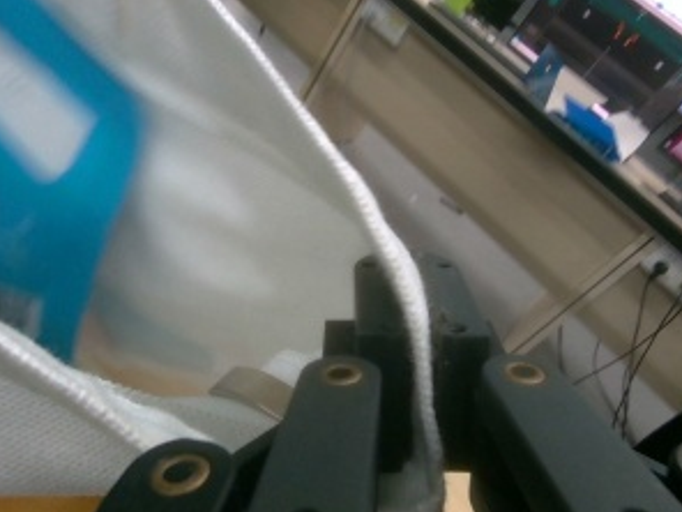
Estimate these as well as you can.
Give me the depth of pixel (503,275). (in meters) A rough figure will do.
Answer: 2.4 metres
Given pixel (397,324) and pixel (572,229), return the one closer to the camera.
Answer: pixel (397,324)
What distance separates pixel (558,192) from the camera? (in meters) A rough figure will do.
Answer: 1.6 metres
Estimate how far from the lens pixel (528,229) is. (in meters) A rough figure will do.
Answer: 1.7 metres
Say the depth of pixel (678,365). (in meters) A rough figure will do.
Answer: 1.5 metres
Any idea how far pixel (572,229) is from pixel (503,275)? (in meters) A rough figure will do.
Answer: 0.8 metres
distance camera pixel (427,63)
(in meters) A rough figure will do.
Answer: 1.7 metres
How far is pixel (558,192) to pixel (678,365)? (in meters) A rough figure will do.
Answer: 0.6 metres
